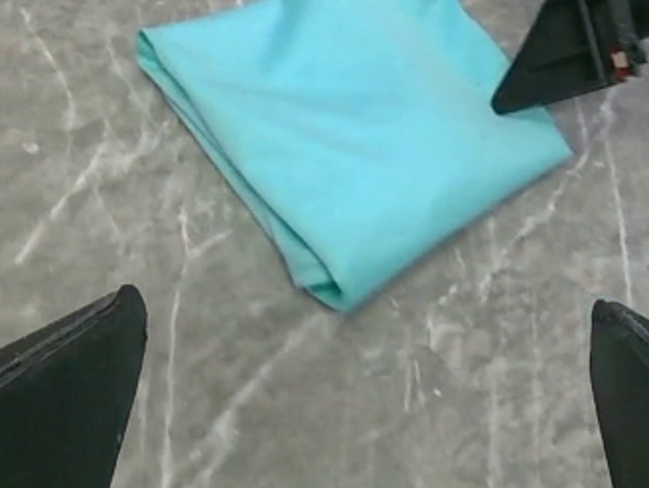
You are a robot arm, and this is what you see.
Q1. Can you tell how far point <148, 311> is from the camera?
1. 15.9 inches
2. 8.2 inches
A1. 1.

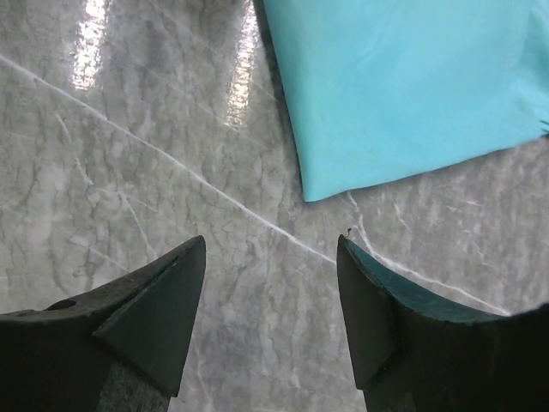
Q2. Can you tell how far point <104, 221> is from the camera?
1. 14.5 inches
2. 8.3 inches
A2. 2.

